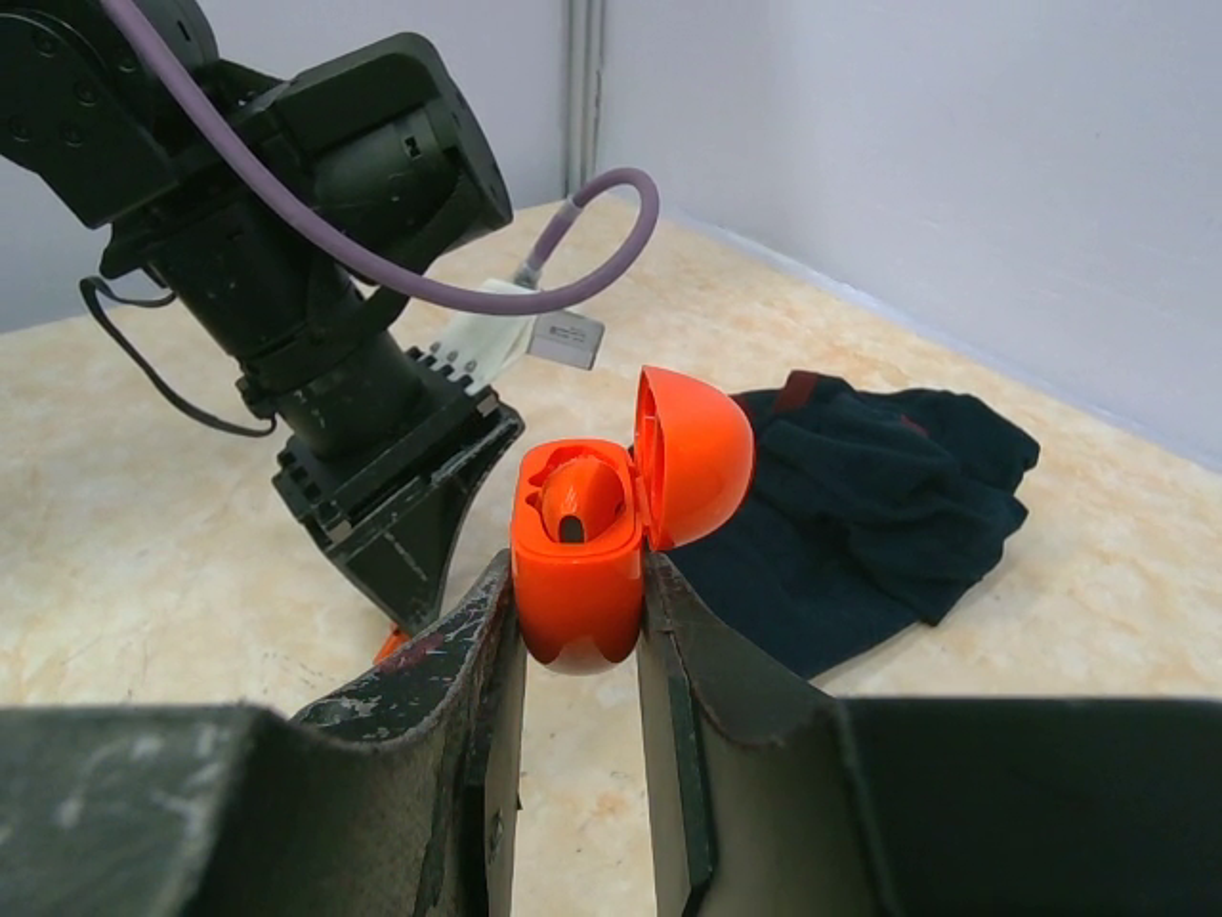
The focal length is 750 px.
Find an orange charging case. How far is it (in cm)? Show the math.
Position in the image: (596, 505)
Endpoints: (522, 629), (704, 384)
Apparent size = √((704 - 522)² + (629 - 384)²) = 305 px
True size ≈ 4.8 cm
Depth = focal length × true size / apparent size = 750 × 4.8 / 305 = 11.8 cm
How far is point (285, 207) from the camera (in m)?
0.221
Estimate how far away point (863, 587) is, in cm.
39.1
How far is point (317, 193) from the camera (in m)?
0.246
